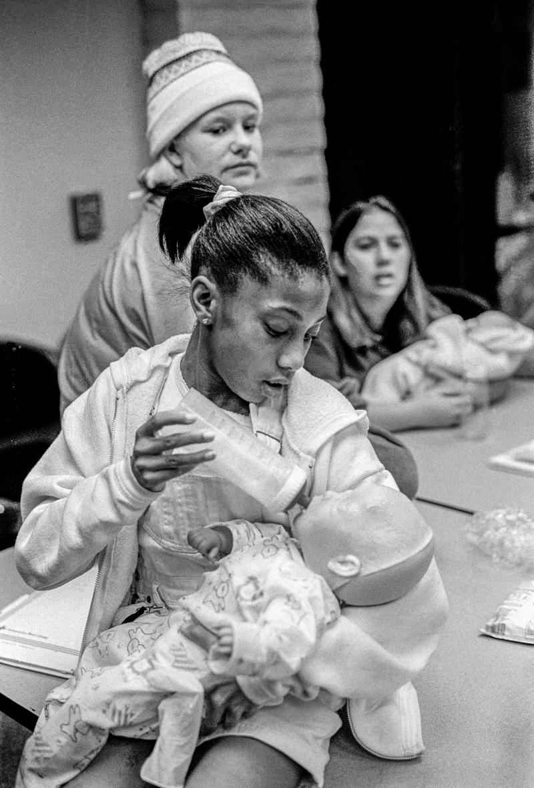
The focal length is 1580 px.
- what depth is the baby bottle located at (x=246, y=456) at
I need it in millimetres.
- 1505 mm.
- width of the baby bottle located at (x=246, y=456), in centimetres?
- 4.7 cm.
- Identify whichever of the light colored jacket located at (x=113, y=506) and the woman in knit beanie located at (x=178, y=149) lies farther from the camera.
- The woman in knit beanie.
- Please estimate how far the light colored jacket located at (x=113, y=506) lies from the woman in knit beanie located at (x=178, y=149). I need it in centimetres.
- 82.2 cm.
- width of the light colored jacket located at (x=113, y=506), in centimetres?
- 42.1 cm.
